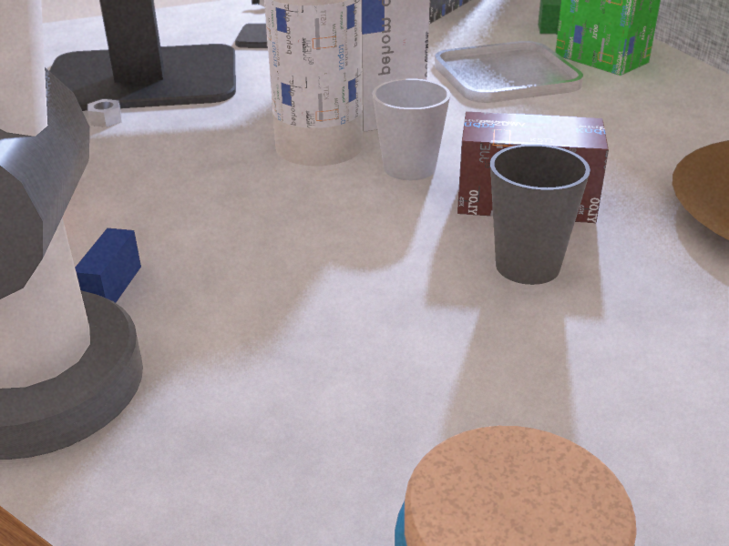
depth reading for the monitor seen at 145,64	38.2 in
lens-to-nut seen at 105,113 distance	35.2 in
point-to-point distance the tray seen at 508,71–the monitor seen at 145,64	16.6 in
larger camera distance the tray seen at 508,71 or the cup seen at 410,126	the tray
nearer the camera, pixel 312,14 or pixel 684,369	pixel 684,369
